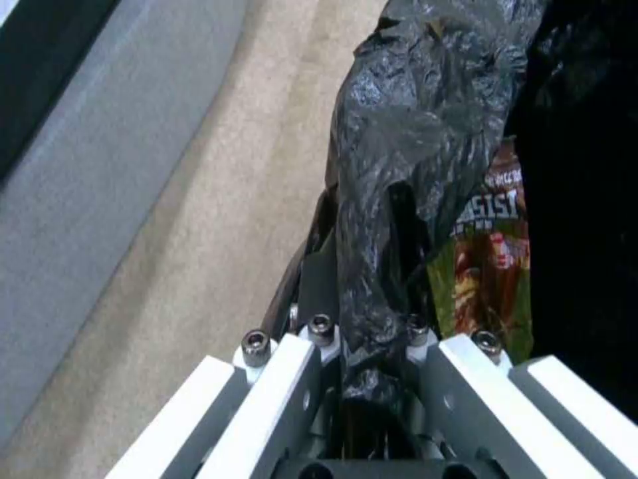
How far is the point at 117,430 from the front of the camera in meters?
0.39

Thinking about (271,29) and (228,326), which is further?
(271,29)

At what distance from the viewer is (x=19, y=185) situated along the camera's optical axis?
11.58 inches

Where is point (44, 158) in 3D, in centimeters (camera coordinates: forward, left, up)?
(30.8, 26.4, 6.0)

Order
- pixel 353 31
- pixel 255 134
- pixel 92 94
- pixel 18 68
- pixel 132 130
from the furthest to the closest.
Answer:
pixel 353 31, pixel 255 134, pixel 132 130, pixel 92 94, pixel 18 68

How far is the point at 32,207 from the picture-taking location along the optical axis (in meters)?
0.31

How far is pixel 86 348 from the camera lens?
42.4 centimetres

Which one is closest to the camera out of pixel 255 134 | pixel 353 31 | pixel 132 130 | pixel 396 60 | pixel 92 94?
pixel 396 60

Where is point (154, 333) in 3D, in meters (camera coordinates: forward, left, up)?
(0.429, 0.220, -0.091)

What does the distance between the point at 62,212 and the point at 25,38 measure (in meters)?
0.14

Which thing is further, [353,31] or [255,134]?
[353,31]

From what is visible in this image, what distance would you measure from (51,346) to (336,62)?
0.53 metres

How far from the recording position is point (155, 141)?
44.8 cm

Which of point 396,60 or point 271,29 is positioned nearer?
point 396,60

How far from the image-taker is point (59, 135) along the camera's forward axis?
31.4cm

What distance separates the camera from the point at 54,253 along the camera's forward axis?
0.35 metres

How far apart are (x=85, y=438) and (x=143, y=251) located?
189 mm

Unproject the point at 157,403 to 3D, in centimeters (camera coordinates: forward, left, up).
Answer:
(40.0, 20.1, -15.0)

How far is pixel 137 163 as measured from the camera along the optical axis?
42.7 centimetres

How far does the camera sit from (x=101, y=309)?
44.1 centimetres

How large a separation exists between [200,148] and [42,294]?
0.855 ft

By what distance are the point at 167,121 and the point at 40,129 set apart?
16.9 centimetres

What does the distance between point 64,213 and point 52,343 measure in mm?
136
